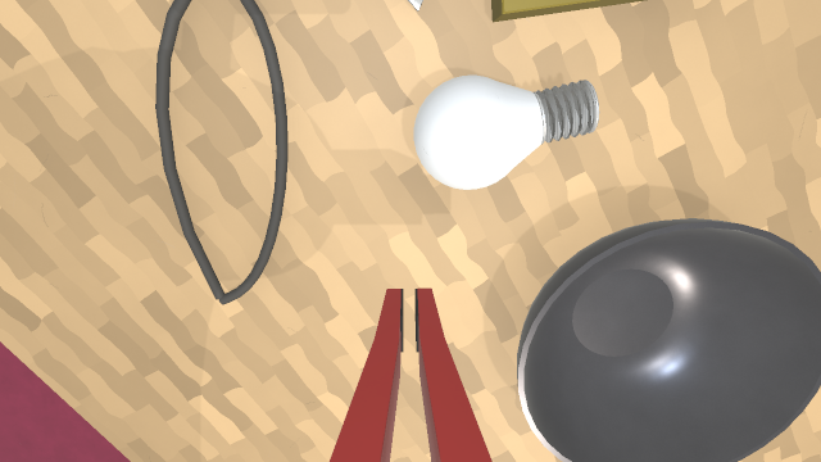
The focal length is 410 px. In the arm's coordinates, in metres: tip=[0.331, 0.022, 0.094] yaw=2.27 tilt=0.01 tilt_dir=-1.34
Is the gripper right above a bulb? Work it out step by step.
Bulb: at (495, 126)
Spot straight below the gripper: (410, 215)
Offset right in the picture: about 0.038 m
Offset up in the picture: about 0.056 m
Picture right, in the arm's axes = (cos(yaw), sin(yaw)) = (cos(2.27), sin(2.27)) = (-0.644, 0.765)
Picture up, in the arm's axes = (-sin(yaw), cos(yaw)) = (-0.765, -0.644)
Move = offset right * picture right + offset up * picture up = 0.038 * (-0.644, 0.765) + 0.056 * (-0.765, -0.644) = (-0.067, -0.007) m
New position = tip + move = (0.331, 0.022) + (-0.067, -0.007) = (0.264, 0.015) m
Length of the move = sqrt((-0.067)^2 + (-0.007)^2) = 0.067 m
Lined up (within 0.02 m)? 0.067 >= 0.02, so no
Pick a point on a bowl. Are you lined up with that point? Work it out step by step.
Bowl: at (672, 344)
Spot straight below the gripper: (410, 215)
Offset right in the picture: about 0.169 m
Offset up in the picture: about -0.087 m
Picture right, in the arm's axes = (cos(yaw), sin(yaw)) = (cos(2.27), sin(2.27)) = (-0.644, 0.765)
Picture up, in the arm's axes = (-sin(yaw), cos(yaw)) = (-0.765, -0.644)
Move = offset right * picture right + offset up * picture up = 0.169 * (-0.644, 0.765) + (-0.087) * (-0.765, -0.644) = (-0.042, 0.185) m
New position = tip + move = (0.331, 0.022) + (-0.042, 0.185) = (0.289, 0.207) m
Length of the move = sqrt((-0.042)^2 + 0.185^2) = 0.190 m
Lined up (within 0.02 m)? 0.190 >= 0.02, so no
